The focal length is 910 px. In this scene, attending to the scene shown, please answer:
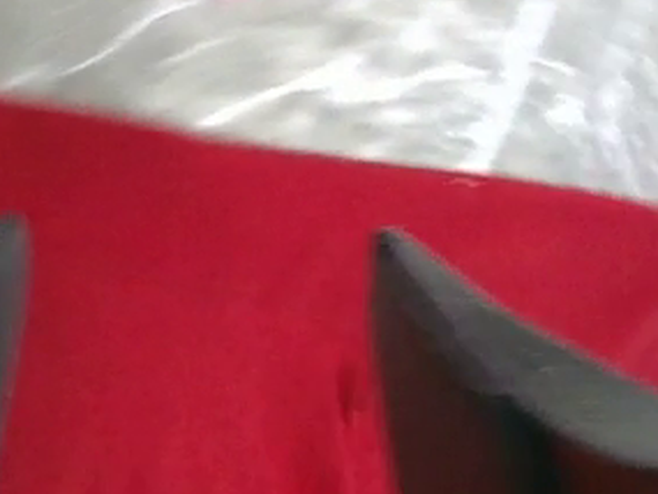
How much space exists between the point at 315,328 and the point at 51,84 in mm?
151

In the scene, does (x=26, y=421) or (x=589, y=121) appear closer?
(x=26, y=421)

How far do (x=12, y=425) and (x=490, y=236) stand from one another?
254 mm

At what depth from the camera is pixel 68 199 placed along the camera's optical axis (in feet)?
0.91

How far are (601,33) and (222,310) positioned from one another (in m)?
0.30

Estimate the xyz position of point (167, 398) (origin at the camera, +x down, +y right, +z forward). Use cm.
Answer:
(5.3, -5.7, 32.1)

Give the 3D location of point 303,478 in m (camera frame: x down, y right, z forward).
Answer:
(0.093, -0.011, 0.379)

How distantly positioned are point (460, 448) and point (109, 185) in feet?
0.70

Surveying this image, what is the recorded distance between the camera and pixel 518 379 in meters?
0.09

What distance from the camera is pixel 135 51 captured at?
0.944 feet

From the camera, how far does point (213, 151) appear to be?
31.7cm

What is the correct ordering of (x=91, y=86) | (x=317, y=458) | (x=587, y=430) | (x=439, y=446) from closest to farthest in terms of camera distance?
(x=587, y=430)
(x=439, y=446)
(x=91, y=86)
(x=317, y=458)

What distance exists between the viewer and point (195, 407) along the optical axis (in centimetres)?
33.1

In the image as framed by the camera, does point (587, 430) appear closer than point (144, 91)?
Yes

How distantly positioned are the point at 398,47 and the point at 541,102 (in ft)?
0.40

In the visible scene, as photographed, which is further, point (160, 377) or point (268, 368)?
point (268, 368)

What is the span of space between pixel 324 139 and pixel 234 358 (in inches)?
3.68

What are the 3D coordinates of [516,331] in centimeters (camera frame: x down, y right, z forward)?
(0.9, 2.0, 10.3)

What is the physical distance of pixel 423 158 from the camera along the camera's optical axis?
0.41m

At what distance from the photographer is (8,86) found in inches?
10.14

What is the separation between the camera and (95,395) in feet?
0.98

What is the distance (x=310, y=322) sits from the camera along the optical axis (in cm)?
36.6

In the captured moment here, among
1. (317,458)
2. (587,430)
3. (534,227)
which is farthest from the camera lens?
(534,227)
